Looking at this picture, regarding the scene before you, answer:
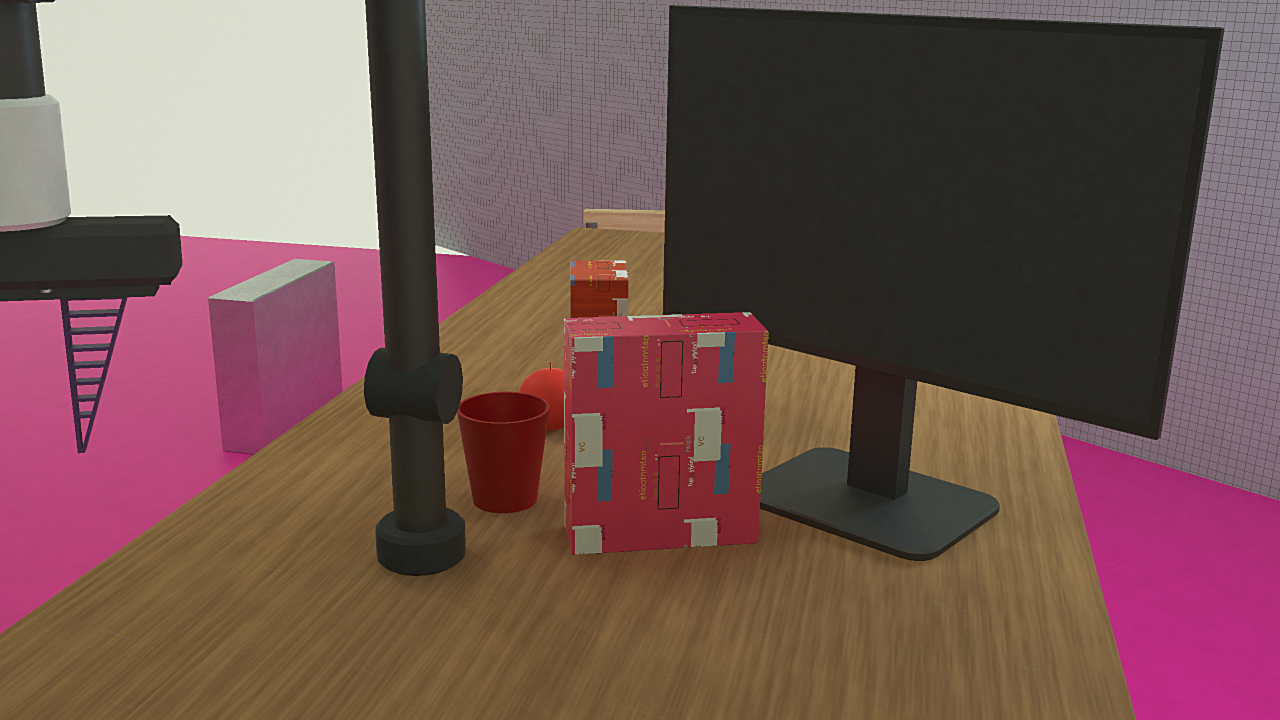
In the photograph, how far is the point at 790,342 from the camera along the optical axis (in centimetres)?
123.2

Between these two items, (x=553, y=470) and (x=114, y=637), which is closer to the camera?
(x=114, y=637)

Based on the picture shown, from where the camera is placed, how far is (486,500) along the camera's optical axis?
3.876 ft

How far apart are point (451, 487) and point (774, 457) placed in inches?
13.78

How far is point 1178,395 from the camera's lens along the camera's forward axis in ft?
11.79

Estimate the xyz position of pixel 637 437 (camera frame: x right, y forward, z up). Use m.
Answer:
(-0.002, 1.077, -0.068)

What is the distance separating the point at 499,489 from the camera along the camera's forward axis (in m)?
1.17

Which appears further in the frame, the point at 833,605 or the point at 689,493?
the point at 689,493

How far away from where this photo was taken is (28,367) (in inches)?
172.64

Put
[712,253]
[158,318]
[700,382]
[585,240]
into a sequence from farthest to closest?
[158,318]
[585,240]
[712,253]
[700,382]

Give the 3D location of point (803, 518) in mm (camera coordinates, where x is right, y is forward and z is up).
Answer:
(156, 1168, -151)

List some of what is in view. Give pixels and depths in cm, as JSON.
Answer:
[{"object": "box", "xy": [663, 431], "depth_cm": 108.0}]

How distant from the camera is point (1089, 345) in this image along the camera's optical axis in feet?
3.37

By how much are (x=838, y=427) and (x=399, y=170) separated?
66.1 centimetres

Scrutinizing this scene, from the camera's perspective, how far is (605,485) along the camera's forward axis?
1.09 m

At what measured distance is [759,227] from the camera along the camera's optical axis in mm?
1225

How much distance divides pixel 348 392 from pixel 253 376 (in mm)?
2187

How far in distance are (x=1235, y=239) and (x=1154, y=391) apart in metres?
2.71
